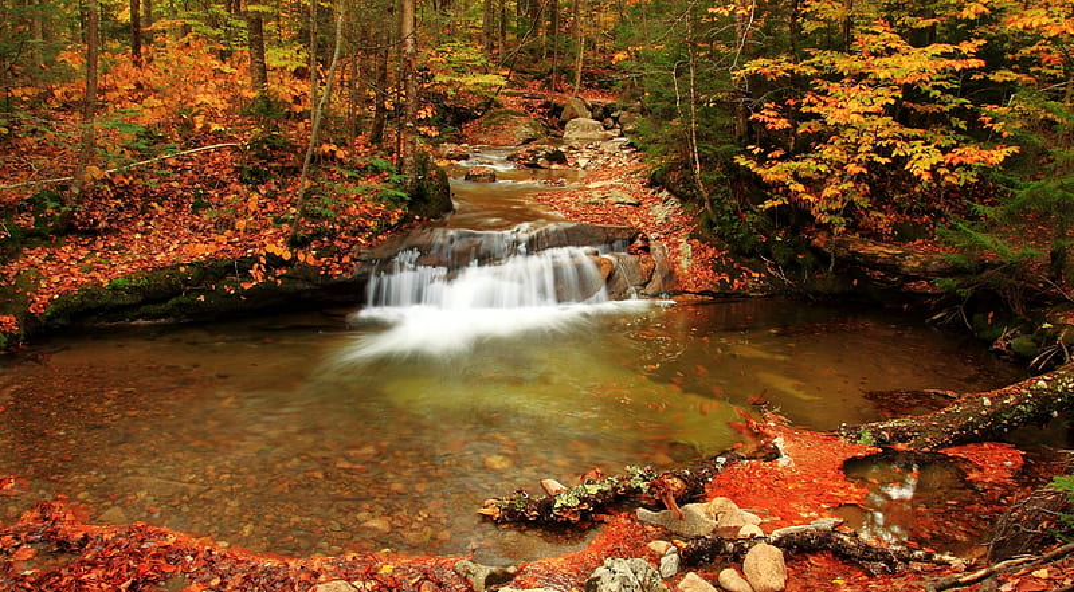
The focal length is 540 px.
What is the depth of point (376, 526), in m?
4.301
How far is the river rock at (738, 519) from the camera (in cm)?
417.6
